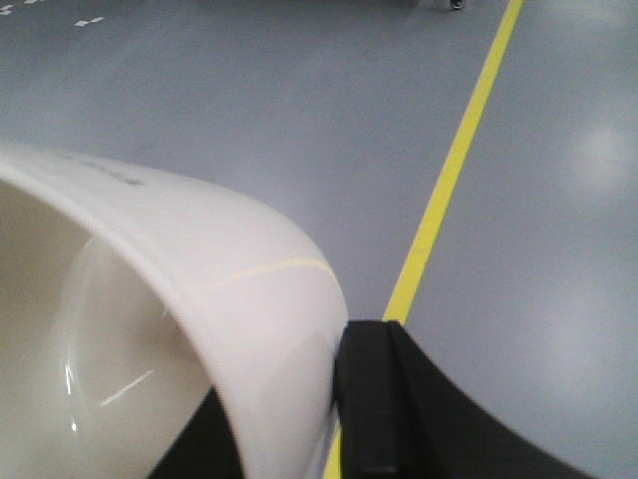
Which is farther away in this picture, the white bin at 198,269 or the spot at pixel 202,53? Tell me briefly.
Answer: The spot at pixel 202,53, it's more distant.
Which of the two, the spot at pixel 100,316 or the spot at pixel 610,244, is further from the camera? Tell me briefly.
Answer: The spot at pixel 610,244.
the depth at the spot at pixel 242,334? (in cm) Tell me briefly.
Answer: 9.1 cm from the camera.
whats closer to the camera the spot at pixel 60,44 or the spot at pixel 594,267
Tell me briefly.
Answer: The spot at pixel 594,267 is closer.
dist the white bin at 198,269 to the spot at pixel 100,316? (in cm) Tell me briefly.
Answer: Roughly 10.2 cm in a straight line.
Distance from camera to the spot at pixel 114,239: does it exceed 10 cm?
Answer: no
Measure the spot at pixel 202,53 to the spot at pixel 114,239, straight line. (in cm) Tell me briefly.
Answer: They're about 236.8 cm apart.
